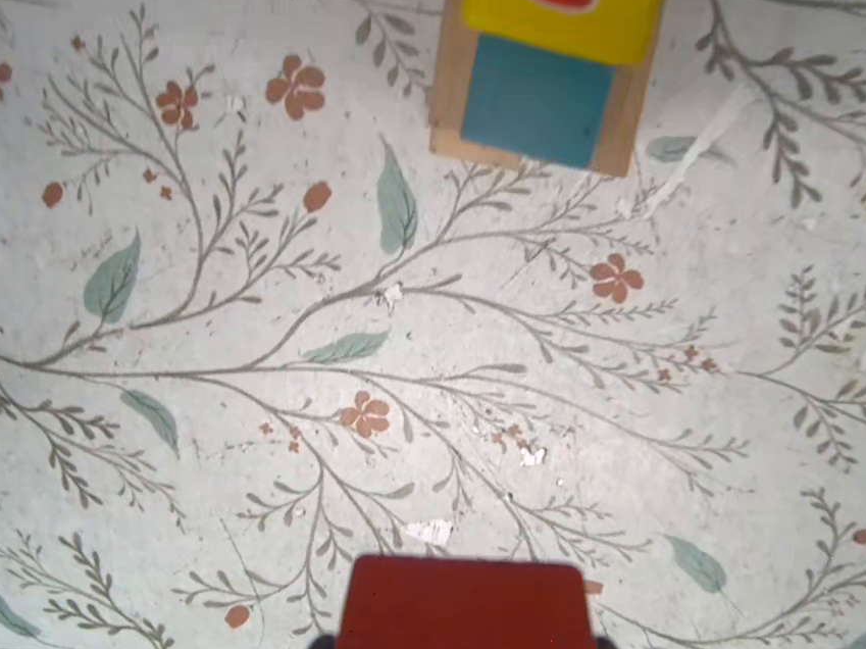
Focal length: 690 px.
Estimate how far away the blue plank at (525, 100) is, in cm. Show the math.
Actual size ≈ 2.9 cm
Opposite edges: (470, 86), (603, 121)
Apparent size = sqrt((603 - 470)^2 + (121 - 86)^2) = 138 px
Distance from the camera = focal length * actual size / apparent size = 690 * 2.9 / 138 = 14.5 cm
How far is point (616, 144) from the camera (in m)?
0.162
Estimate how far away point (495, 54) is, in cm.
14.5
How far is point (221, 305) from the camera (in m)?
0.216
